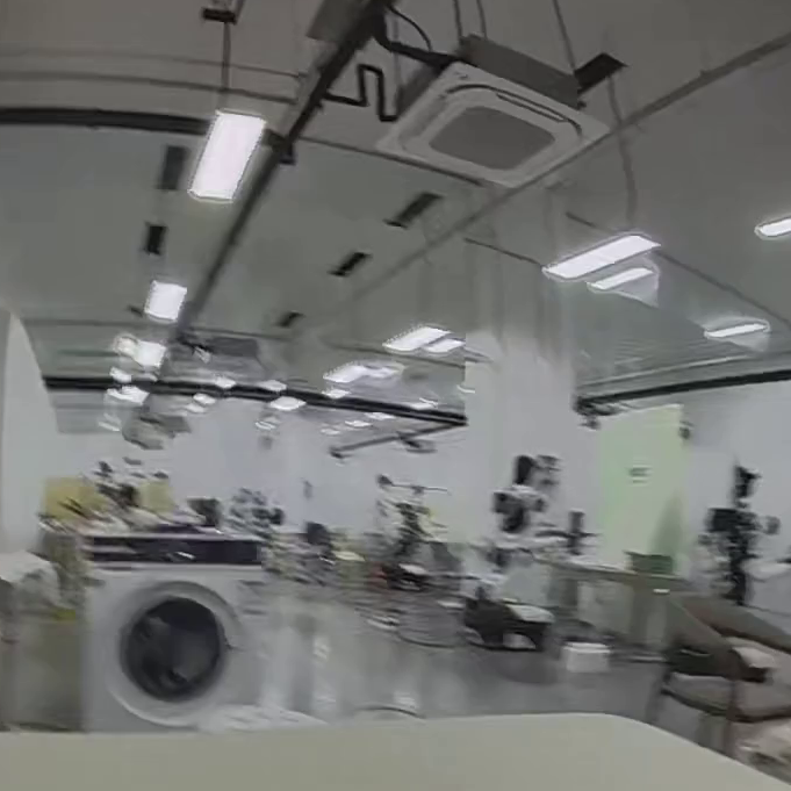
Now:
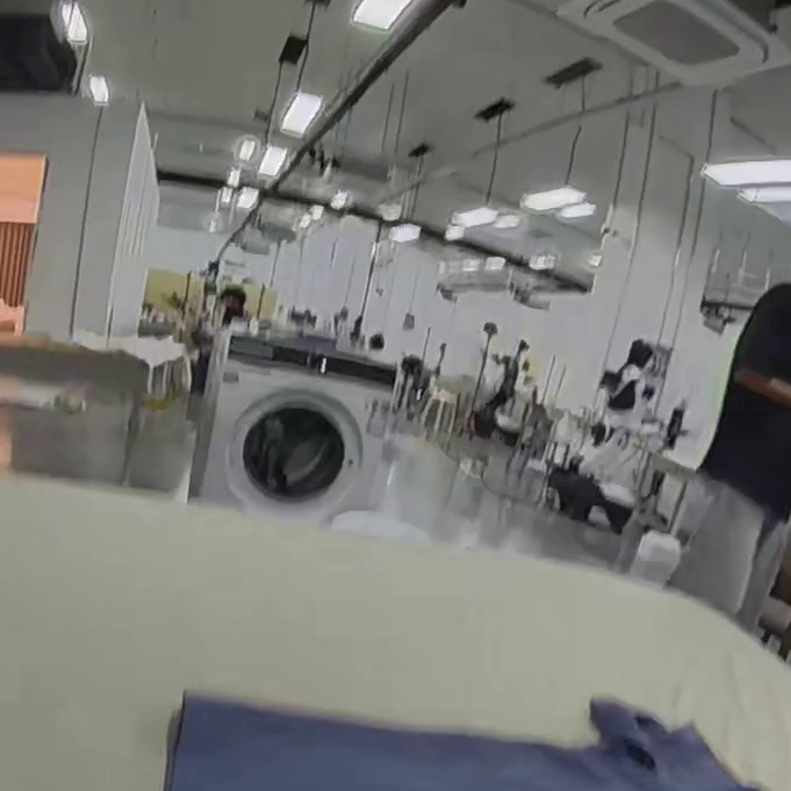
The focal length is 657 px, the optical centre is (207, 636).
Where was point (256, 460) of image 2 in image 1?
[141, 662]
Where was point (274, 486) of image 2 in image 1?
[167, 686]
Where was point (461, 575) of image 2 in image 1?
[311, 762]
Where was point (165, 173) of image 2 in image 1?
[52, 379]
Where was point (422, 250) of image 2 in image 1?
[307, 417]
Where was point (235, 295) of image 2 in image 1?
[126, 492]
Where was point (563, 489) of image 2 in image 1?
[480, 622]
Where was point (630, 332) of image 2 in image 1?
[512, 451]
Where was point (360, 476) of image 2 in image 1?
[248, 662]
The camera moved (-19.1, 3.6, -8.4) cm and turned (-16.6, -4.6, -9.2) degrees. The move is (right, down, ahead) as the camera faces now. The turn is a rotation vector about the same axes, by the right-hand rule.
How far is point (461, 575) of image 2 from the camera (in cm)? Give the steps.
Same point in image 1: (311, 762)
Lens distortion: too large to triangulate
Depth by eye ≈ 98.9 cm
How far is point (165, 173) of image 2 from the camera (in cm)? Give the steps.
Same point in image 1: (52, 379)
Lens distortion: too large to triangulate
Depth by eye ≈ 741.6 cm
